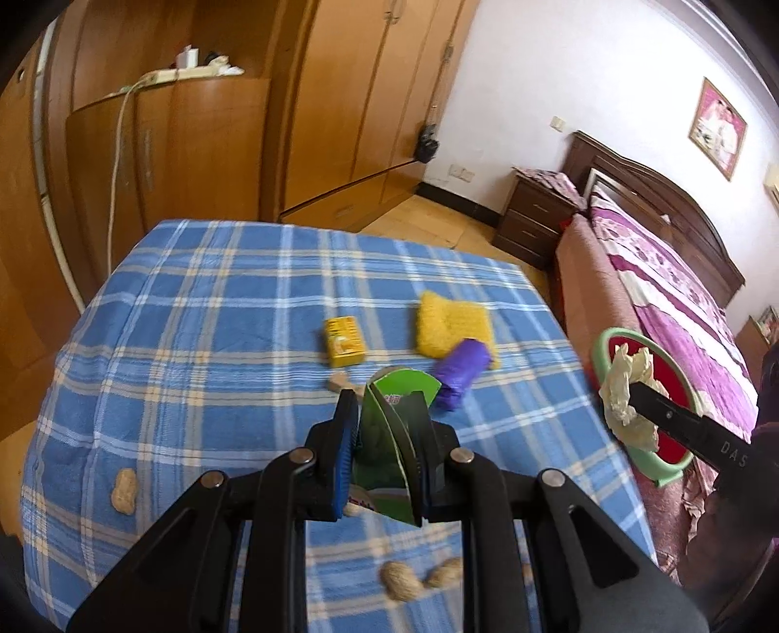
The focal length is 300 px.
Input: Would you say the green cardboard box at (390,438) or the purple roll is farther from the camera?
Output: the purple roll
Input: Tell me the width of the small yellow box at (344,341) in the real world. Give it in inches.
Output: 1.2 inches
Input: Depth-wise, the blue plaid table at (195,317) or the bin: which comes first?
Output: the blue plaid table
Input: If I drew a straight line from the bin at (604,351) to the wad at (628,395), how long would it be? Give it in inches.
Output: 8.0 inches
